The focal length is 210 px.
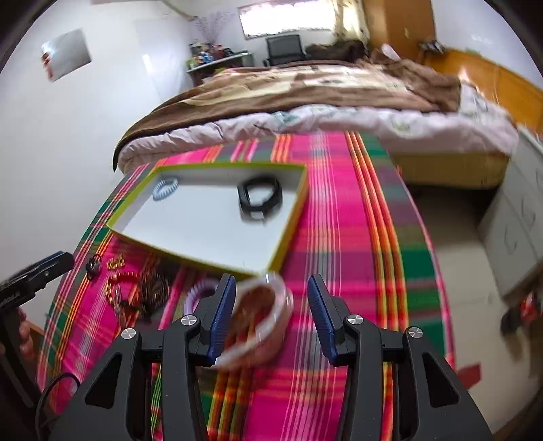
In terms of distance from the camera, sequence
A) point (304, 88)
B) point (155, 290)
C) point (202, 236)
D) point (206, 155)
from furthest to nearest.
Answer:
point (304, 88) → point (206, 155) → point (202, 236) → point (155, 290)

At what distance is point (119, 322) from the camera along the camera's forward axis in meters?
0.175

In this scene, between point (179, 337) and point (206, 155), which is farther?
point (206, 155)

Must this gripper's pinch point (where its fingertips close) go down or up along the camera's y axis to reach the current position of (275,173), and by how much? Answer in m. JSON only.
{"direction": "up", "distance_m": 0.106}

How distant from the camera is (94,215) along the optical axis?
1.082 meters

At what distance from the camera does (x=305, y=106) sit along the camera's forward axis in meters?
0.614

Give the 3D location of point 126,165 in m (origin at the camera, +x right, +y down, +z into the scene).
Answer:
(-0.646, -0.282, 0.745)

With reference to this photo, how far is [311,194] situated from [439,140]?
1.979 feet

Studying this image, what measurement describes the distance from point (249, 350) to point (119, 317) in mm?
170

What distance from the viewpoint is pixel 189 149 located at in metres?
0.681

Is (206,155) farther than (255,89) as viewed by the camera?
No

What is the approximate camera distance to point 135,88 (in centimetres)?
125.3

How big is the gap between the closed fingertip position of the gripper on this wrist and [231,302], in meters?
0.034

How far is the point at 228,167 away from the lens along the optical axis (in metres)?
0.289

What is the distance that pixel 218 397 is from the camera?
0.125m

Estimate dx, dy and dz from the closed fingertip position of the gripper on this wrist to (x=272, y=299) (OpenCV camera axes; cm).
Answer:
(0.0, 2.1, 3.4)

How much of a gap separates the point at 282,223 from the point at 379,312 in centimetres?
13.7

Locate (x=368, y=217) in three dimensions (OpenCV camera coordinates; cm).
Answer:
(10.9, -1.1, 21.4)

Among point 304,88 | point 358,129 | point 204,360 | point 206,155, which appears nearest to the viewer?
point 204,360

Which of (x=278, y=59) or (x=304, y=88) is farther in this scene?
(x=278, y=59)

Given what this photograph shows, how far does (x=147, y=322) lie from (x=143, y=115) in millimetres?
1966

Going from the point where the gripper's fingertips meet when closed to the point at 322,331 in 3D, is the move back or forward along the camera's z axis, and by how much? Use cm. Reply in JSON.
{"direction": "back", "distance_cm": 4.8}

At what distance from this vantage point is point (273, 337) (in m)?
0.129

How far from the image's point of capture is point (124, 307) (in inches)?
7.14

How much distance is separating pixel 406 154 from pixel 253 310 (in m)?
0.658

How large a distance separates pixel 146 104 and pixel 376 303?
2157mm

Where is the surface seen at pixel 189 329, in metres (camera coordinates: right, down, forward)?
(-0.031, 0.039, 0.070)
